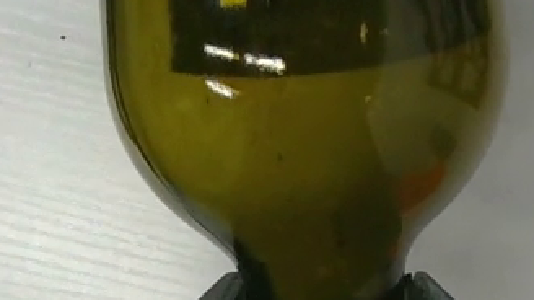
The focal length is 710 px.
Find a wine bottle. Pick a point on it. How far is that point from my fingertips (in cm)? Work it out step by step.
Where the fingertips would meet: pixel (326, 285), depth ≈ 15.0 cm
Wine bottle: pixel (305, 66), depth ≈ 10.0 cm
Ahead = object depth - fingertip depth = 10.0 - 15.0 = -5.0 cm
Right of the fingertips ≈ -0.2 cm
Down from the fingertips ≈ -3.7 cm
Distance = √(ahead² + right² + down²) = √((-5.0)² + (-0.2)² + (-3.7)²) = 6.2 cm
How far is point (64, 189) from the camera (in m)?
0.204
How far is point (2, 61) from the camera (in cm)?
20.0
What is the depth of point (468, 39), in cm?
10.8
